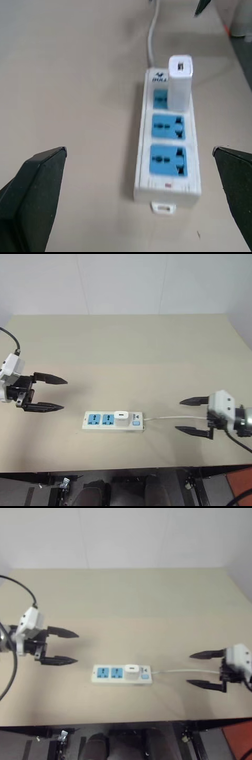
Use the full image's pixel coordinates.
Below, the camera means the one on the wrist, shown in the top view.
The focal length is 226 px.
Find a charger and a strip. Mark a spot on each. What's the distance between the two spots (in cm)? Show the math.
Charger: pixel (180, 82), depth ≈ 21.4 cm
Strip: pixel (169, 151), depth ≈ 21.2 cm
Difference across the image ≈ 6.7 cm
Depth difference = 21.4 − 21.2 = 0.2 cm
Distance = √(difference across the image² + depth difference²) = √(6.7² + 0.2²) = 6.7 cm
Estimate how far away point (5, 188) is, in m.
0.068
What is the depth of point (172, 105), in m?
0.237
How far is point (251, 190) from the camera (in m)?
0.075
